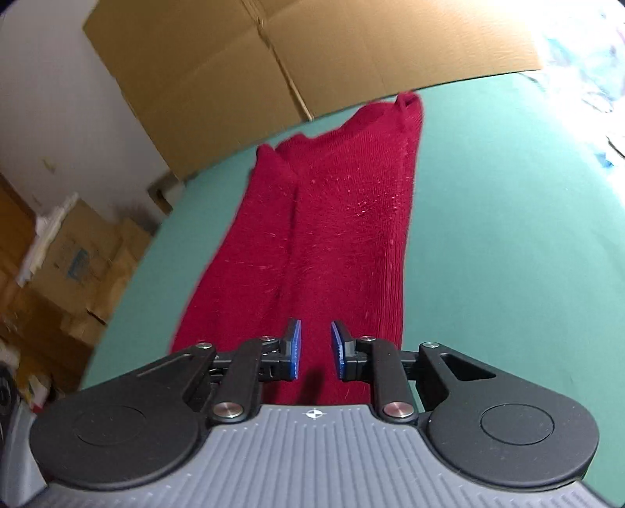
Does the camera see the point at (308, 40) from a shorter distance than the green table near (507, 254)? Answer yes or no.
no
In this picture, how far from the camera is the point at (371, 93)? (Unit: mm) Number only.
489
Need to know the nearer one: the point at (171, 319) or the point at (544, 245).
point at (544, 245)
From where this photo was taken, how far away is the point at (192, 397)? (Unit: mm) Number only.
66
